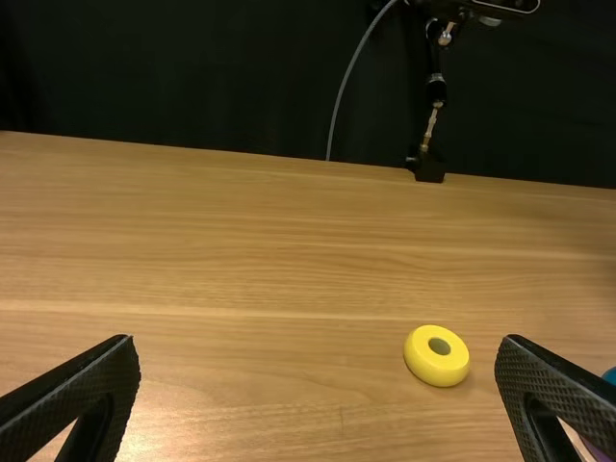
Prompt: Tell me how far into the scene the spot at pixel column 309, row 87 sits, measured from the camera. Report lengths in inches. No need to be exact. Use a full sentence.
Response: Looking through the camera, the spot at pixel column 309, row 87 is about 24 in away.

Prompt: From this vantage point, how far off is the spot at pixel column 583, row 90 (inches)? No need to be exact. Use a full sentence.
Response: Relative to the camera, the spot at pixel column 583, row 90 sits at a depth of 27 in.

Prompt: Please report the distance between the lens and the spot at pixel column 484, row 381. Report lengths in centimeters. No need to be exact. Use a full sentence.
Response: The depth of the spot at pixel column 484, row 381 is 28 cm.

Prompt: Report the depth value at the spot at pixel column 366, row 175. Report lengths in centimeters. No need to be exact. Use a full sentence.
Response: The estimated depth of the spot at pixel column 366, row 175 from the camera is 59 cm.

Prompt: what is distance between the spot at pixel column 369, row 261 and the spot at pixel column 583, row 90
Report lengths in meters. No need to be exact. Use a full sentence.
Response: The spot at pixel column 369, row 261 and the spot at pixel column 583, row 90 sit about 0.59 m from each other.

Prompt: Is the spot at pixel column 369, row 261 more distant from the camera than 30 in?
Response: nope

